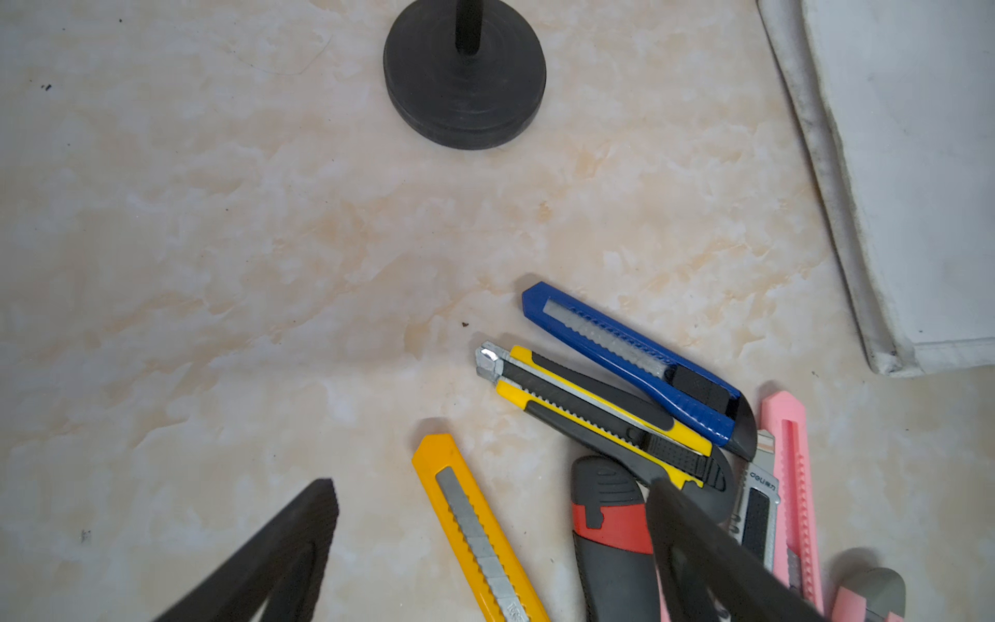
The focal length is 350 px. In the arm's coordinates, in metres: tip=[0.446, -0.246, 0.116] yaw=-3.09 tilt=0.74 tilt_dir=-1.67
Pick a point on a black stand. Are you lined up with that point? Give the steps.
Black stand: pixel (464, 61)
Where the gripper would land if lowered vertically: (469, 451)
Gap right in the picture: about -0.007 m
Gap up in the picture: about 0.225 m
Picture right, in the arm's axes = (cos(yaw), sin(yaw)) = (cos(-3.09), sin(-3.09)) = (-0.999, -0.052)
Picture up, in the arm's axes = (-sin(yaw), cos(yaw)) = (0.052, -0.999)
Move = gap right * picture right + gap up * picture up = -0.007 * (-0.999, -0.052) + 0.225 * (0.052, -0.999) = (0.019, -0.224) m
Target = tip + move = (0.446, -0.246) + (0.019, -0.224) = (0.465, -0.470) m
Distance to move = sqrt(0.019^2 + (-0.224)^2) = 0.225 m
Lined up (within 0.02 m)? 0.225 >= 0.02, so no
